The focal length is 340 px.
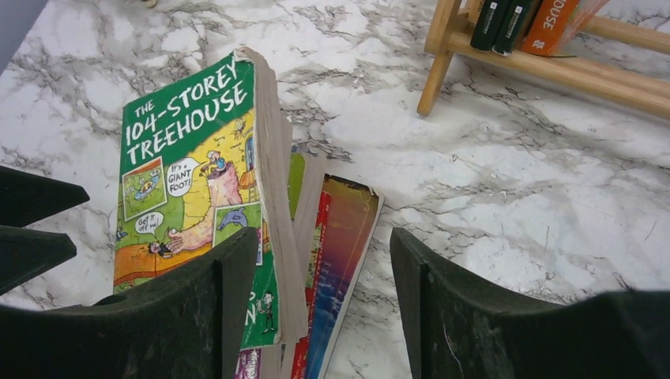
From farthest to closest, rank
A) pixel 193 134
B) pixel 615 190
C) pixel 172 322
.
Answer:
1. pixel 615 190
2. pixel 193 134
3. pixel 172 322

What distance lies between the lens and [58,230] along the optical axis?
41.6 cm

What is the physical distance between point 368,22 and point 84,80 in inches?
15.52

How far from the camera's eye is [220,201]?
22.0 cm

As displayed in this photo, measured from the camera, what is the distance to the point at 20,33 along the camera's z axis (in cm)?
51.9

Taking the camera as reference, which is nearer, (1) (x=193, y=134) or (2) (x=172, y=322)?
(2) (x=172, y=322)

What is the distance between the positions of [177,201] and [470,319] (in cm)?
21.7

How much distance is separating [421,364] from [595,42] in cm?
39.8

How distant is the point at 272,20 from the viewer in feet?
1.413

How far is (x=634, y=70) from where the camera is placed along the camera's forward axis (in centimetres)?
33.1

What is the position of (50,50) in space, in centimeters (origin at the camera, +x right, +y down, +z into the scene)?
(-42.0, -20.6, 49.5)

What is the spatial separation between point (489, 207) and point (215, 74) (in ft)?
0.876

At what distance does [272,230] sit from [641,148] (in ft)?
1.129

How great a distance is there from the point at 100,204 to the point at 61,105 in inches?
6.70

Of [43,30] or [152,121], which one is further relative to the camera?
[43,30]

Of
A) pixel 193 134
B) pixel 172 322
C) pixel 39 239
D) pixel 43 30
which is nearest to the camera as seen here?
pixel 172 322

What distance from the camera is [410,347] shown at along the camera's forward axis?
0.111 m

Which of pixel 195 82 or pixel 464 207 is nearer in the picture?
pixel 195 82

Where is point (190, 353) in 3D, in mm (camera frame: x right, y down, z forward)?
(-35, 38, 80)

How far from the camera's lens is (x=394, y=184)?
35.0 cm

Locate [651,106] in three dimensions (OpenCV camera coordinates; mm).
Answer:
(218, -59, 235)

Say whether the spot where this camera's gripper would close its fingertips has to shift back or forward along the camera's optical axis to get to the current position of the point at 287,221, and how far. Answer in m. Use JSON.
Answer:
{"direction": "forward", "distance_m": 0.061}

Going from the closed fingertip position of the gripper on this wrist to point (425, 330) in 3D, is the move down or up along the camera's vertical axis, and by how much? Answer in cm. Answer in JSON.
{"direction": "down", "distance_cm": 1.9}

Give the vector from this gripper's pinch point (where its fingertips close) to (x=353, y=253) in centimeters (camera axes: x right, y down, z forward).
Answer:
(2.1, 3.7, 16.1)

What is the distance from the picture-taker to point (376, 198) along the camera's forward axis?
0.311 meters

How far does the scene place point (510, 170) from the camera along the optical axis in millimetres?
331

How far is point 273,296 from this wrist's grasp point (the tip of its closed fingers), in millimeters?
61
